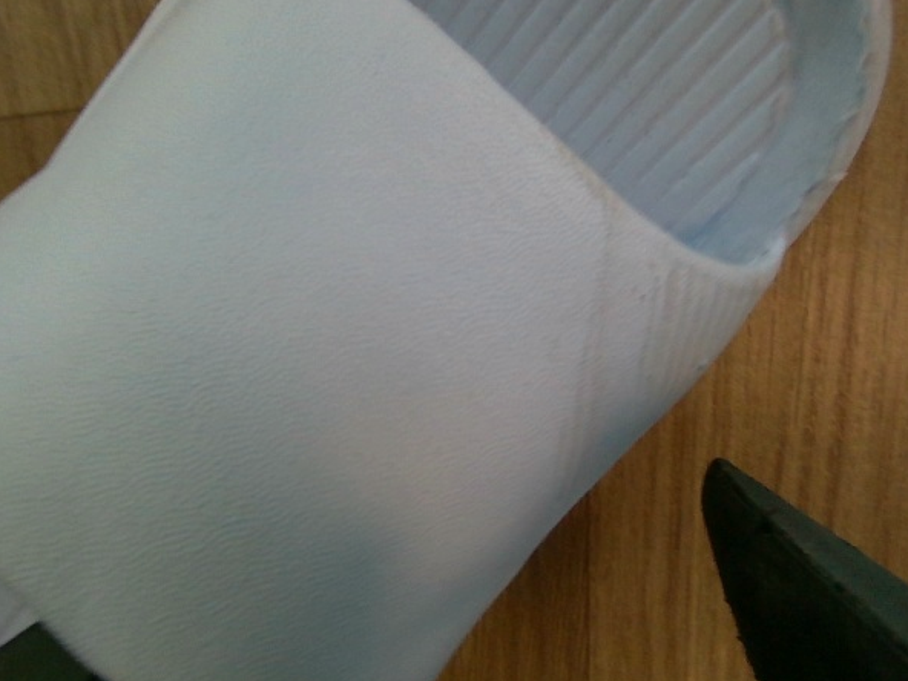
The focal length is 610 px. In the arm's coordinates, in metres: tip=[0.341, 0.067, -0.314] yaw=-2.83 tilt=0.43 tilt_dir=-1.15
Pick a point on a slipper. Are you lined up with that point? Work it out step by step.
Slipper: at (385, 240)
Where the gripper would land: (484, 475)
Gap right in the image ≈ -0.013 m
Gap up in the image ≈ 0.036 m
Image right, in the arm's axes = (cos(yaw), sin(yaw)) = (cos(-2.83), sin(-2.83)) = (-0.952, -0.307)
Image up, in the arm's axes = (-sin(yaw), cos(yaw)) = (0.307, -0.952)
Move = gap right × image right + gap up × image up = -0.013 × (-0.952, -0.307) + 0.036 × (0.307, -0.952) = (0.023, -0.030) m
New position = tip + move = (0.341, 0.067) + (0.023, -0.030) = (0.364, 0.037) m
Length of the move = √(0.023² + (-0.030)²) = 0.038 m
Lined up (within 0.02 m)? 0.038 ≥ 0.02, so no
